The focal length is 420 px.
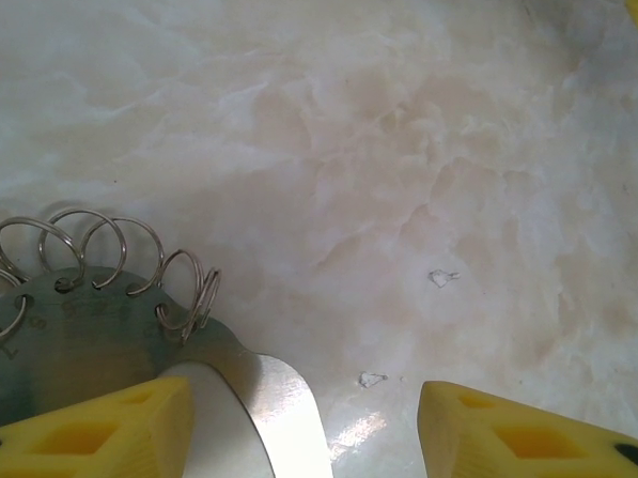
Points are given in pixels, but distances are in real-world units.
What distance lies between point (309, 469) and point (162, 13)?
6.21 inches

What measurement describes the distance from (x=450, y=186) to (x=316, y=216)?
2.67 inches

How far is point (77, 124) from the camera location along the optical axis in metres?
0.121

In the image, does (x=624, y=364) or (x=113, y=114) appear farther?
(x=624, y=364)

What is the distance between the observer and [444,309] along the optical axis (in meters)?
0.171

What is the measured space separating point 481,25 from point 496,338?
6.04 inches

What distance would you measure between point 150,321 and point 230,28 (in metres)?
0.105

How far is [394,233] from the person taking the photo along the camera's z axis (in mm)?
167

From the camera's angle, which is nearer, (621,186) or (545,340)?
(545,340)

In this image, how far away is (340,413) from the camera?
0.143m

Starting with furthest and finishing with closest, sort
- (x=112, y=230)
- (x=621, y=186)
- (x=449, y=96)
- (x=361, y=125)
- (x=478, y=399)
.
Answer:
(x=621, y=186), (x=449, y=96), (x=361, y=125), (x=112, y=230), (x=478, y=399)

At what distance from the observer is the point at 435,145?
0.607 ft

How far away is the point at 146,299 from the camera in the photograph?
118 mm

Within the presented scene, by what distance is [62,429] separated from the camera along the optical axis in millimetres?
68

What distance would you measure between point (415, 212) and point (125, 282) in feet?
0.368

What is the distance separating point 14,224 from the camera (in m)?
0.110

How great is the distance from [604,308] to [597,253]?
0.093 ft

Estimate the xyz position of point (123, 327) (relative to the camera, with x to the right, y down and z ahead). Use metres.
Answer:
(-0.054, 0.024, 0.113)

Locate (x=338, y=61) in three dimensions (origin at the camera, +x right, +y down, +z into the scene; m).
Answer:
(0.008, -0.071, 0.169)

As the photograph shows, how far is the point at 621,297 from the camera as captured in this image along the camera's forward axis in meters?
0.227

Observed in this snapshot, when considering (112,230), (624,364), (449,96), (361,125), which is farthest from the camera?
(624,364)

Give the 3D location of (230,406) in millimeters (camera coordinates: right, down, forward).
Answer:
(-27, 50, 124)
